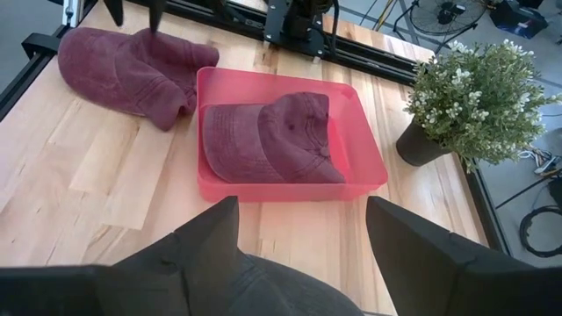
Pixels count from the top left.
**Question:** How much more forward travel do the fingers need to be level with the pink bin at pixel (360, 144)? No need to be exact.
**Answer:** roughly 32 centimetres

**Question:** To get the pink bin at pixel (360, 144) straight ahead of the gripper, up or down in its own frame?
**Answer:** down

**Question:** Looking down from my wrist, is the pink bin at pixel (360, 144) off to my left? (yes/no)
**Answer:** no

